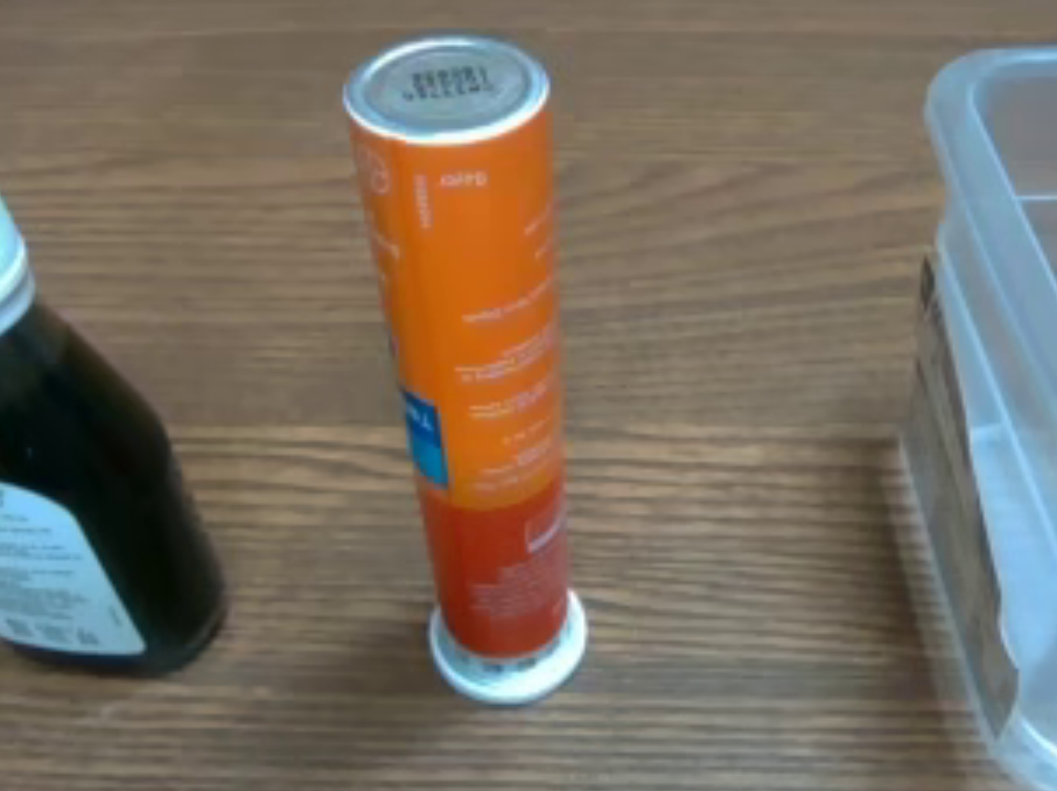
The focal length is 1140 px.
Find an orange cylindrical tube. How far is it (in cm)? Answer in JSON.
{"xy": [446, 99], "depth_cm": 14.9}
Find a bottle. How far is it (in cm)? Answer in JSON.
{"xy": [19, 435], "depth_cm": 19.4}
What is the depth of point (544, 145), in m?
0.15
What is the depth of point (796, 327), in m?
0.33
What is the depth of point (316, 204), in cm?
36.0
